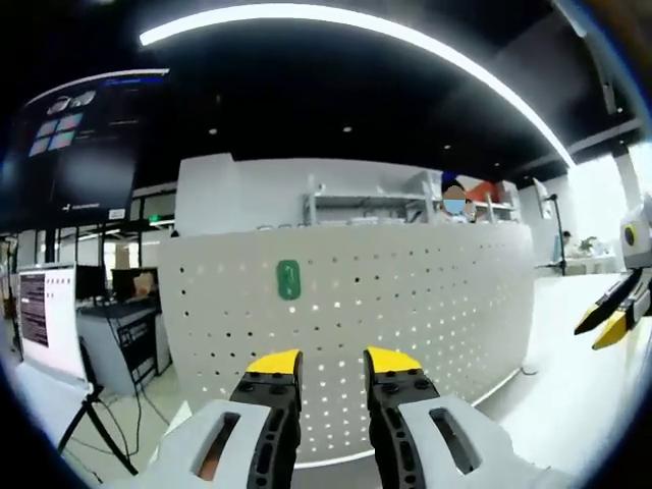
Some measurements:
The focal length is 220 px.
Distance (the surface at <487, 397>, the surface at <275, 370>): 49.9 centimetres
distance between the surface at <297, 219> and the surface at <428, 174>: 189.7 centimetres
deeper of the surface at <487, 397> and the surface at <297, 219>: The surface at <297, 219>
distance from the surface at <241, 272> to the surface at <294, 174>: 279.5 centimetres
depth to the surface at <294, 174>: 278.8 centimetres
